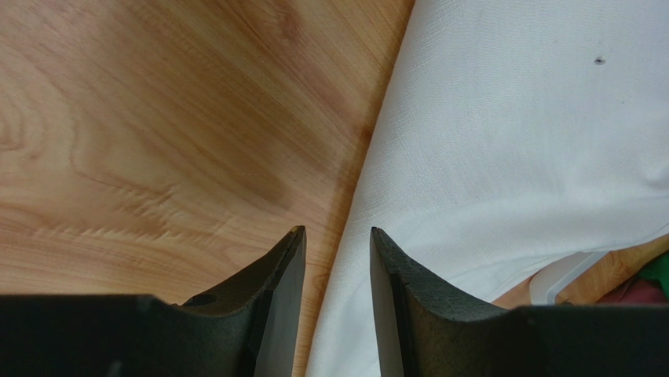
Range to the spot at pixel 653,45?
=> 7.3in
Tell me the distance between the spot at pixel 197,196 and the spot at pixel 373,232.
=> 2.8in
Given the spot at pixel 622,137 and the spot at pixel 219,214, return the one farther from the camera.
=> The spot at pixel 622,137
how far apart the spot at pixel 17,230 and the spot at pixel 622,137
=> 13.0in
